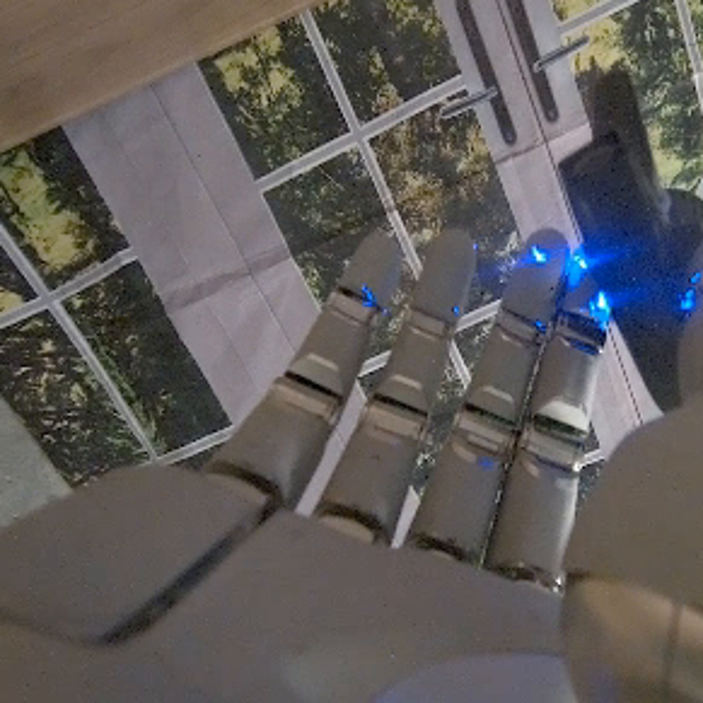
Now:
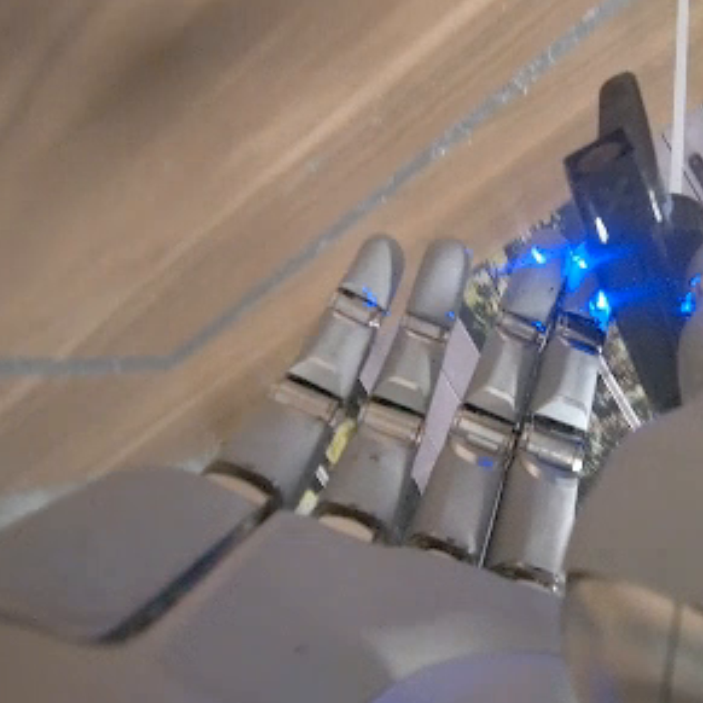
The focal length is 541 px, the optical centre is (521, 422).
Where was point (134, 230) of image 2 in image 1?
out of view
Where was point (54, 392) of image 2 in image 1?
out of view
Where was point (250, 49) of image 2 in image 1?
out of view
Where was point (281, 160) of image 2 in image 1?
out of view
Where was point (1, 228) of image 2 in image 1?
out of view
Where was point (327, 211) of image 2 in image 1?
out of view
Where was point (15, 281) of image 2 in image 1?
out of view
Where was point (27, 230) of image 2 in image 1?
out of view
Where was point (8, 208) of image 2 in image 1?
out of view
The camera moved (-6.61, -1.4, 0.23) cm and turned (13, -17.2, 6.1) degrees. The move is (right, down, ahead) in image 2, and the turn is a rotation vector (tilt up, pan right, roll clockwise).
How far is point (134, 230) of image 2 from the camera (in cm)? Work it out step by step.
Match in image 1: out of view, so can't triangulate
Depth ≈ 27.1 cm
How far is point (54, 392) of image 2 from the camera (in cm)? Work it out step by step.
Match in image 1: out of view, so can't triangulate
Depth ≈ 36.4 cm
